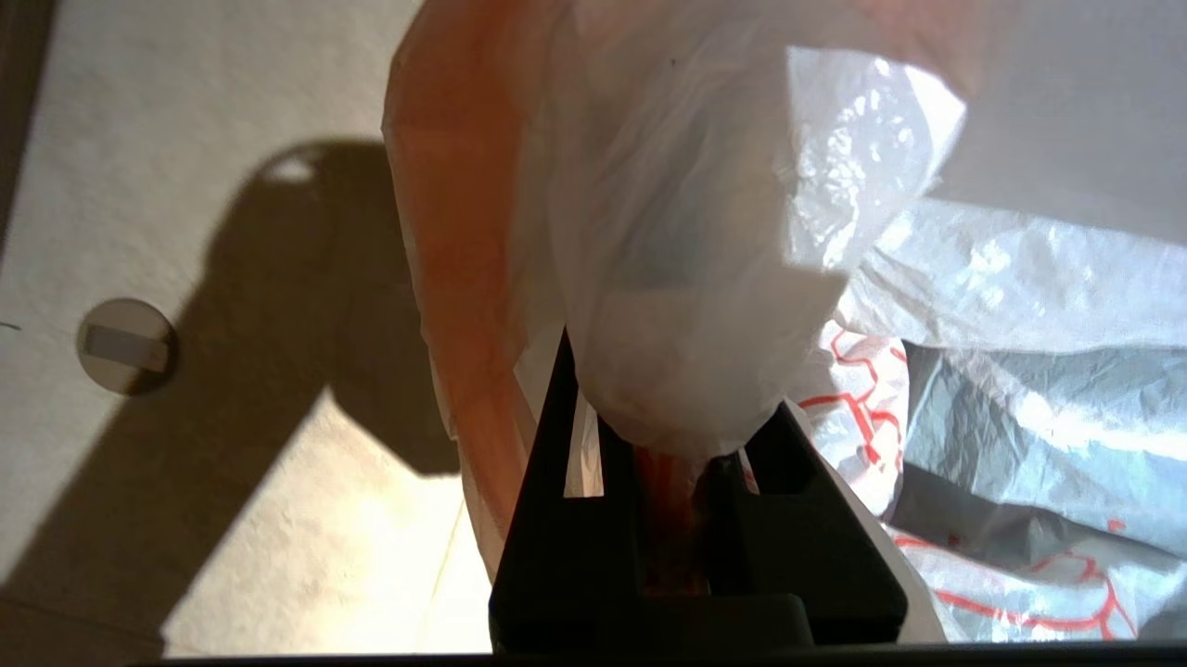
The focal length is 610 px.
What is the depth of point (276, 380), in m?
0.378
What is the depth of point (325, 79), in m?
0.345
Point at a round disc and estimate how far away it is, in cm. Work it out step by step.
Location: (125, 346)
Endpoints: (76, 347), (177, 347)
Size in the image = 177 − 76 = 101 px
Actual size ≈ 6.3 cm
Depth = focal length × actual size ÷ size in the image = 610 × 6.3 ÷ 101 = 38.0 cm
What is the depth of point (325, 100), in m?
0.347
